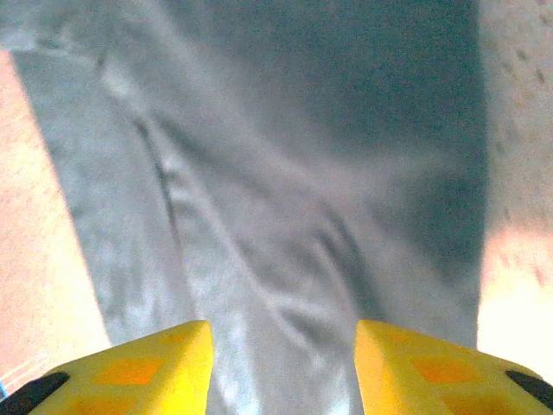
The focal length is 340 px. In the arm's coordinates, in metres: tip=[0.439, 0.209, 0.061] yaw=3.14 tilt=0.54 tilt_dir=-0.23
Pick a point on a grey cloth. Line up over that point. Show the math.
Grey cloth: pixel (270, 162)
Where the gripper would land: (345, 262)
Error right in the picture ≈ -0.033 m
Error up in the picture ≈ 0.037 m
Picture right, in the arm's axes = (cos(yaw), sin(yaw)) = (cos(3.14), sin(3.14)) = (-1.000, 0.002)
Picture up, in the arm's axes = (-sin(yaw), cos(yaw)) = (-0.002, -1.000)
Move = error right × picture right + error up × picture up = -0.033 × (-1.000, 0.002) + 0.037 × (-0.002, -1.000) = (0.033, -0.037) m
New position = tip + move = (0.439, 0.209) + (0.033, -0.037) = (0.472, 0.172) m
Distance to move = √(0.033² + (-0.037)²) = 0.050 m
Lined up before moving (within 0.02 m)? 0.050 ≥ 0.02, so no
